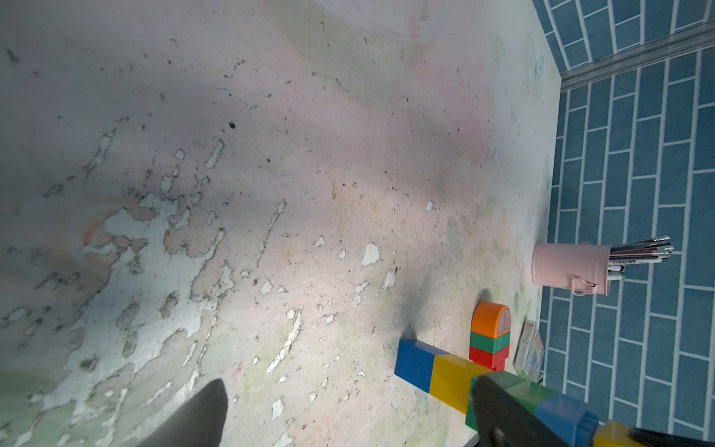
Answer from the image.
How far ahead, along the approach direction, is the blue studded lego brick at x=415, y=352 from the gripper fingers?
104 millimeters

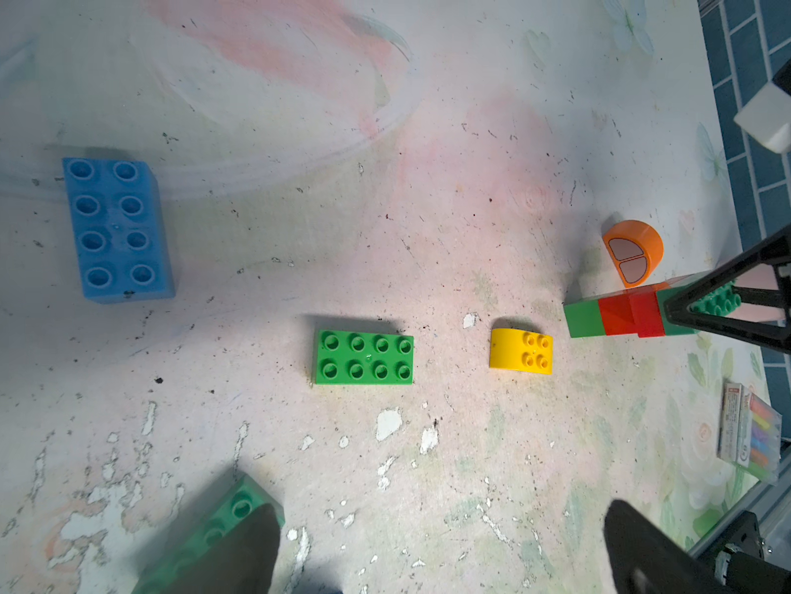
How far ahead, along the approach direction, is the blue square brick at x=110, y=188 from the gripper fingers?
110 millimeters

